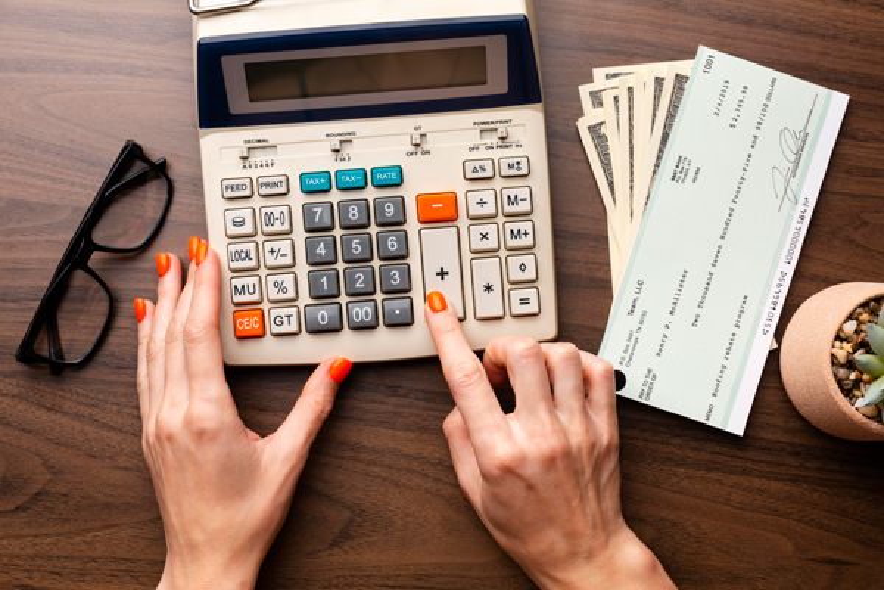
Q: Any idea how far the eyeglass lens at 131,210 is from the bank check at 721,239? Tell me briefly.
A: About 34.4 centimetres, straight-line.
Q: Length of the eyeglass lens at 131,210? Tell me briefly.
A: It's 5.2 centimetres long.
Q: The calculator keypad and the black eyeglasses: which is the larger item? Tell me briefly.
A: Larger one: the calculator keypad.
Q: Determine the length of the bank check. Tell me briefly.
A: around 20.5 centimetres
